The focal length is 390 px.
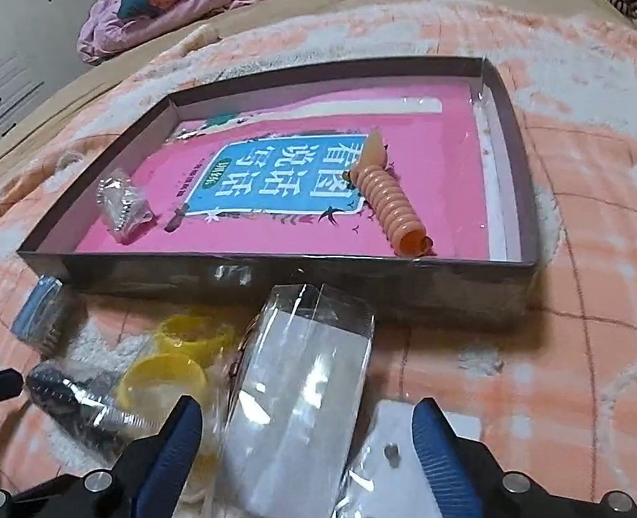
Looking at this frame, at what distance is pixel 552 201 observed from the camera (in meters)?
0.180

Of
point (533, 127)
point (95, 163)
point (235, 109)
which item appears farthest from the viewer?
point (235, 109)

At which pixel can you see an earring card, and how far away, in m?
[398, 512], 0.101 m

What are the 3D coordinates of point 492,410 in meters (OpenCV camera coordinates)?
(0.063, 0.053, 0.122)

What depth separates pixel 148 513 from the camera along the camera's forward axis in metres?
0.062

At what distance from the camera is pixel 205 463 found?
4.86 inches

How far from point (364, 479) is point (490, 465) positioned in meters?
0.051

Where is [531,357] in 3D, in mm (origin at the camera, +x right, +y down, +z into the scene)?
(82, 35, 130)

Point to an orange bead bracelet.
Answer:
(389,195)

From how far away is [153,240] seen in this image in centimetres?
23.4

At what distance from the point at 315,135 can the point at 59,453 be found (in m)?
0.260

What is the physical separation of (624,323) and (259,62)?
498mm

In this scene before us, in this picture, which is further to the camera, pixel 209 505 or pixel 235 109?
pixel 235 109

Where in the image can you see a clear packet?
[304,397]

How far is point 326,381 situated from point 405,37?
0.486 meters

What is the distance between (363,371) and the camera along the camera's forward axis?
0.130 m

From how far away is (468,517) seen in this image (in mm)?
65

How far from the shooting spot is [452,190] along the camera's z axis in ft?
0.669

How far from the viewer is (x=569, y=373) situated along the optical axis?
120 mm

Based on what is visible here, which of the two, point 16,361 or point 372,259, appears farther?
point 16,361
